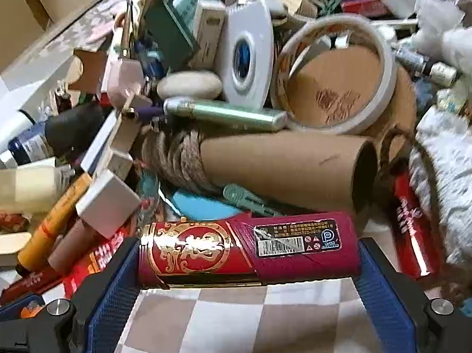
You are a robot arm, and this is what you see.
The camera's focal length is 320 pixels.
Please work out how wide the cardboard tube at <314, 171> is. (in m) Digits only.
0.038

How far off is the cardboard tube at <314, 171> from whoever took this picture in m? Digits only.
0.152

